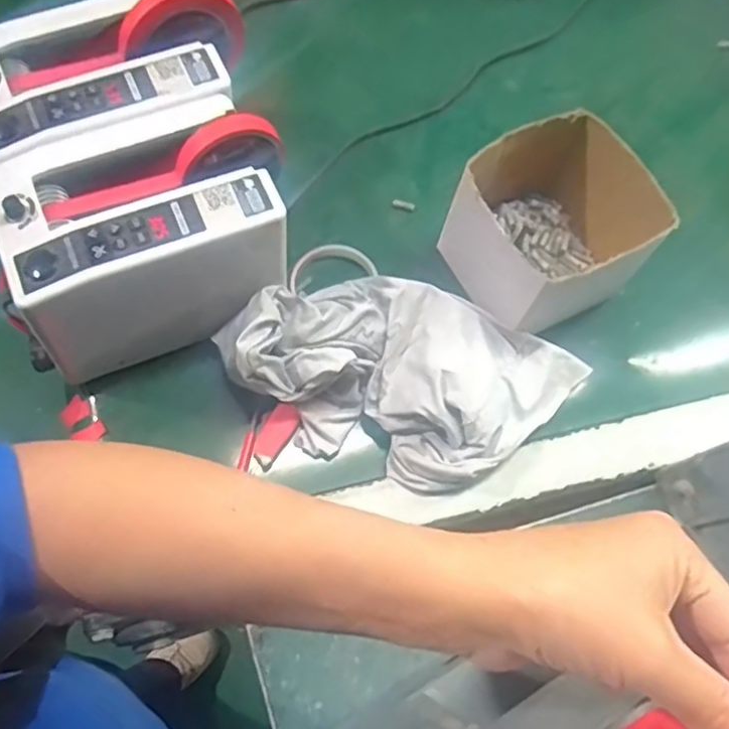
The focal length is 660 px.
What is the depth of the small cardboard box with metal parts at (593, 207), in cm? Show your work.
Endpoints: (458, 282), (638, 156)
Physical size ≈ 19.6 cm
Size in the image = √((638 - 458)² + (282 - 156)²) = 220 px
Distance = focal length · physical size / size in the image = 660 · 19.6 / 220 = 58.8 cm
